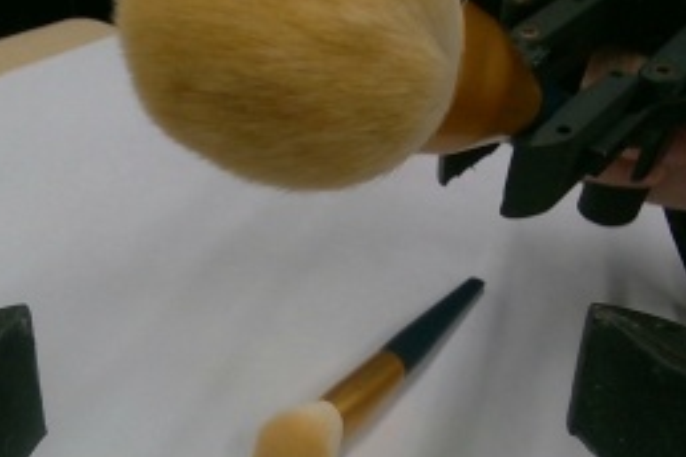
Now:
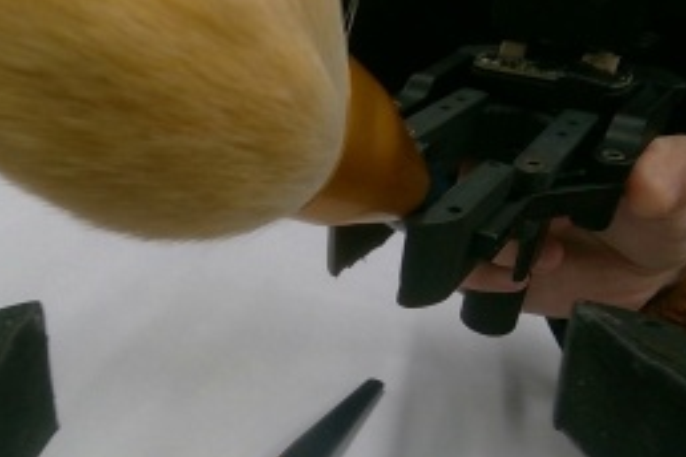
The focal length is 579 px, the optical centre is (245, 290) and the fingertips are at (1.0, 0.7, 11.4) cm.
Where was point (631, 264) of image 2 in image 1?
out of view
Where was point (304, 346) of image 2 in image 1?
[406, 244]
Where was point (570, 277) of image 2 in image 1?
out of view
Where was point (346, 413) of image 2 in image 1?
[446, 310]
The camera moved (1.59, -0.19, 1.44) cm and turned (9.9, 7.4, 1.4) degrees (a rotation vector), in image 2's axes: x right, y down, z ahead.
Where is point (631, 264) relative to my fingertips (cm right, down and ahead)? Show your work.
Match in image 1: out of view, so can't triangulate
Depth by eye ≈ 20.7 cm
Right of the camera = (x - centre x) · depth / focal length = (631 - 245) · 20.7 / 579 = 13.8 cm
Down from the camera = (y - centre y) · depth / focal length = (264 - 290) · 20.7 / 579 = -0.9 cm
Offset = (right, down, depth) - fingertips = (13.8, -0.9, 20.7) - (1.0, 0.7, 11.4) = (12.8, -1.6, 9.3) cm
Between the fingers? no
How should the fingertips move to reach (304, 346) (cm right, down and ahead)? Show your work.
Match in image 1: (406, 244)
Lens distortion: small
With the camera's turn undone = (406, 244) rotated by (-9.9, -7.4, -1.4) degrees = (328, 341)
Parallax in x = 328 - 304 = 24 px
Pixels from centre = 328 - 245 = 83 px
Depth = (focal length · move right - pixels from centre · move ahead) / parallax = (579 · 1.59 - 83 · 1.44) / 24 = (920.61 - 119.52) / 24 = 801.09 / 24 = 33.4 cm
Right of the camera = (x - centre x) · depth / focal length = (304 - 245) · 33.4 / 579 = 3.4 cm
Down from the camera = (y - centre y) · depth / focal length = (346 - 290) · 33.4 / 579 = 3.2 cm
Offset = (right, down, depth) - fingertips = (3.4, 3.2, 33.4) - (1.0, 0.7, 11.4) = (2.4, 2.5, 22.0) cm
Between the fingers? no
